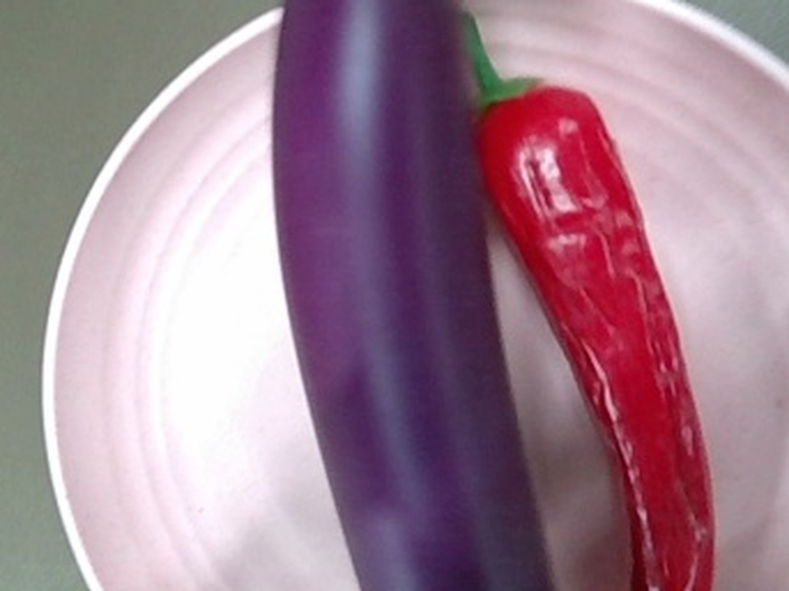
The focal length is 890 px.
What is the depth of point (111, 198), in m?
0.209
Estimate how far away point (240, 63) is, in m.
0.198
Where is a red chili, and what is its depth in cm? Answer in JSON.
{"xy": [557, 185], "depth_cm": 18.2}
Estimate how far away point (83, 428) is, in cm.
21.7
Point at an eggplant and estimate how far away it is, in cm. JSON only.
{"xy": [378, 192], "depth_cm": 15.1}
